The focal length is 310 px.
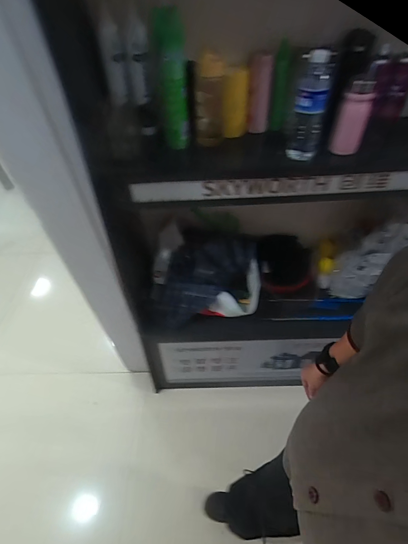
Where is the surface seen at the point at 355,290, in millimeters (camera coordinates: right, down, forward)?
(605, 73, 1238)

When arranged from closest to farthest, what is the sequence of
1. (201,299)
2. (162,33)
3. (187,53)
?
(162,33), (187,53), (201,299)

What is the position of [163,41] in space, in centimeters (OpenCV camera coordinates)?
(-10.5, -59.5, 80.2)

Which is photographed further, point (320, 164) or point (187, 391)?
point (187, 391)

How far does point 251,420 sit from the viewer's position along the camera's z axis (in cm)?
142.2

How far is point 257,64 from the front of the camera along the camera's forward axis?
0.73m

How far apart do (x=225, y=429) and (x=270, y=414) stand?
216 mm

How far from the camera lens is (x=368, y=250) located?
1.13 metres

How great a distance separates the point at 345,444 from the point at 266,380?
49.29 inches

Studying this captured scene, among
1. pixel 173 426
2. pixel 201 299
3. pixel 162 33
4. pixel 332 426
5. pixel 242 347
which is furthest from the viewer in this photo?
pixel 173 426

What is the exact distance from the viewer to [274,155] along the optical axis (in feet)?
2.65

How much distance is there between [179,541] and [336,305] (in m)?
1.06

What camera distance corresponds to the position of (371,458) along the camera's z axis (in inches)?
9.73

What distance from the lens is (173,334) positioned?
3.992 feet

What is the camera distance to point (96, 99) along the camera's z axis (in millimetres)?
823

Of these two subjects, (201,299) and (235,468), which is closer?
(201,299)

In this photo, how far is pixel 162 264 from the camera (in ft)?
3.99

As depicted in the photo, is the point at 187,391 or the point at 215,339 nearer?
the point at 215,339

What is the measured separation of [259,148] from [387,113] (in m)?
0.34

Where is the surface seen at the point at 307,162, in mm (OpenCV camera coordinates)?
(264, -281, 792)

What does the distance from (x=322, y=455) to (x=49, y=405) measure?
1.51 m

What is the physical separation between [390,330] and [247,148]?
0.68m

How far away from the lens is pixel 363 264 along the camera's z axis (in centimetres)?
117.0
